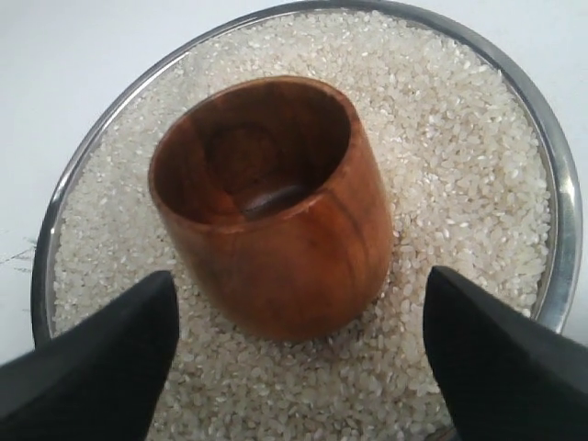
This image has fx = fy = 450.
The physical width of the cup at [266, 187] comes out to 6.5 cm.
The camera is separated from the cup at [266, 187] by 18.6 cm.
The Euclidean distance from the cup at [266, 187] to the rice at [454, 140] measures 7.9 cm.
